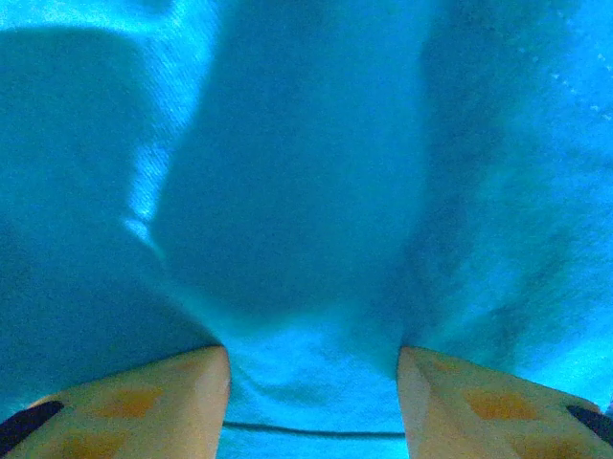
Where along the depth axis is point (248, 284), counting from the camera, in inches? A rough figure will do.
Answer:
3in
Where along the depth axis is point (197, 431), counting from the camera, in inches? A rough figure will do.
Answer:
3in
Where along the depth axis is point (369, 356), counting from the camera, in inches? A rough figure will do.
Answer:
4in
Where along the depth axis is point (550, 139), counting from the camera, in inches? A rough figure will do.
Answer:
3in
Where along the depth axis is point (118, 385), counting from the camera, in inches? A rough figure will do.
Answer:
3in
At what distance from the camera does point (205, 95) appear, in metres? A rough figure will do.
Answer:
0.07m
